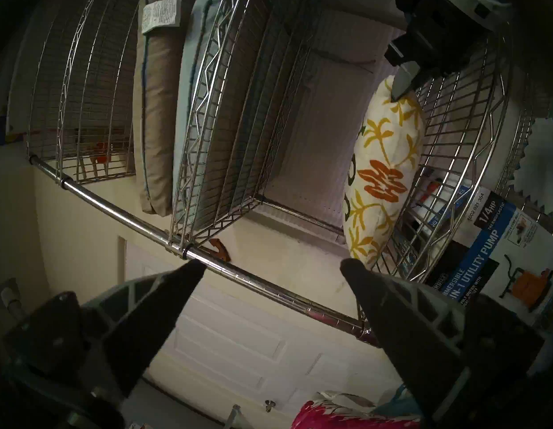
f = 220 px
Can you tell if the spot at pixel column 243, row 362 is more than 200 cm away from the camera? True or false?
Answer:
false
